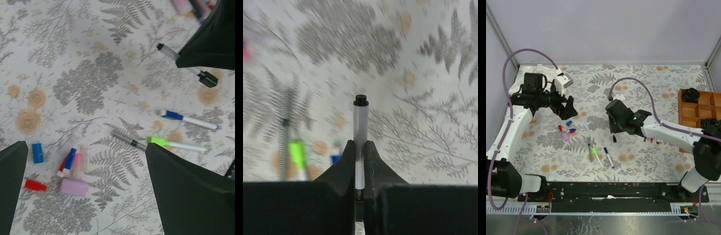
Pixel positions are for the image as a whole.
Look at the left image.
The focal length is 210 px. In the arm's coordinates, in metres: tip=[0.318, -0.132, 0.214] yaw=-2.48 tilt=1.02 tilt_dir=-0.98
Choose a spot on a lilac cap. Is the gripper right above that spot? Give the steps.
Lilac cap: at (73, 187)
Spot straight below the gripper: (74, 148)
Error right in the picture ≈ -0.001 m
Error up in the picture ≈ -0.060 m
Picture right, in the arm's axes = (cos(yaw), sin(yaw)) = (cos(-2.48), sin(-2.48)) = (-0.789, -0.614)
Picture up, in the arm's axes = (-sin(yaw), cos(yaw)) = (0.614, -0.789)
Move = error right × picture right + error up × picture up = -0.001 × (-0.789, -0.614) + (-0.060) × (0.614, -0.789) = (-0.036, 0.048) m
New position = tip + move = (0.318, -0.132) + (-0.036, 0.048) = (0.282, -0.084) m
Distance to move = √((-0.036)² + 0.048²) = 0.060 m
Lined up (within 0.02 m)? 0.060 ≥ 0.02, so no
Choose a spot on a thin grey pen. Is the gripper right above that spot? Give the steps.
Thin grey pen: at (128, 140)
Spot straight below the gripper: (74, 148)
Error right in the picture ≈ 0.090 m
Error up in the picture ≈ 0.013 m
Picture right, in the arm's axes = (cos(yaw), sin(yaw)) = (cos(-2.48), sin(-2.48)) = (-0.789, -0.614)
Picture up, in the arm's axes = (-sin(yaw), cos(yaw)) = (0.614, -0.789)
Move = error right × picture right + error up × picture up = 0.090 × (-0.789, -0.614) + 0.013 × (0.614, -0.789) = (-0.063, -0.066) m
New position = tip + move = (0.318, -0.132) + (-0.063, -0.066) = (0.255, -0.198) m
Distance to move = √((-0.063)² + (-0.066)²) = 0.091 m
Lined up (within 0.02 m)? 0.091 ≥ 0.02, so no
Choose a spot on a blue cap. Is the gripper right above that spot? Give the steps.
Blue cap: at (37, 152)
Spot straight below the gripper: (74, 148)
Error right in the picture ≈ -0.057 m
Error up in the picture ≈ -0.006 m
Picture right, in the arm's axes = (cos(yaw), sin(yaw)) = (cos(-2.48), sin(-2.48)) = (-0.789, -0.614)
Picture up, in the arm's axes = (-sin(yaw), cos(yaw)) = (0.614, -0.789)
Move = error right × picture right + error up × picture up = -0.057 × (-0.789, -0.614) + (-0.006) × (0.614, -0.789) = (0.041, 0.040) m
New position = tip + move = (0.318, -0.132) + (0.041, 0.040) = (0.359, -0.092) m
Distance to move = √(0.041² + 0.040²) = 0.057 m
Lined up (within 0.02 m)? 0.057 ≥ 0.02, so no
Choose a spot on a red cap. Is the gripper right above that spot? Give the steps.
Red cap: at (35, 185)
Spot straight below the gripper: (74, 148)
Error right in the picture ≈ -0.060 m
Error up in the picture ≈ -0.057 m
Picture right, in the arm's axes = (cos(yaw), sin(yaw)) = (cos(-2.48), sin(-2.48)) = (-0.789, -0.614)
Picture up, in the arm's axes = (-sin(yaw), cos(yaw)) = (0.614, -0.789)
Move = error right × picture right + error up × picture up = -0.060 × (-0.789, -0.614) + (-0.057) × (0.614, -0.789) = (0.012, 0.082) m
New position = tip + move = (0.318, -0.132) + (0.012, 0.082) = (0.330, -0.050) m
Distance to move = √(0.012² + 0.082²) = 0.083 m
Lined up (within 0.02 m)? 0.083 ≥ 0.02, so no
